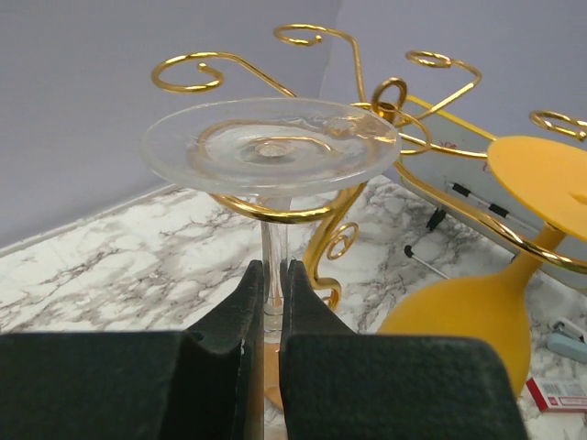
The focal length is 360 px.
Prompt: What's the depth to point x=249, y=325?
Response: About 83 mm.

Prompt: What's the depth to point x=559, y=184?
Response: About 131 mm.

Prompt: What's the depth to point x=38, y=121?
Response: About 430 mm.

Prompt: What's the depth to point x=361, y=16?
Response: About 705 mm.

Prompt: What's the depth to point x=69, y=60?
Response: About 418 mm.

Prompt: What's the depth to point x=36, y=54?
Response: About 392 mm.

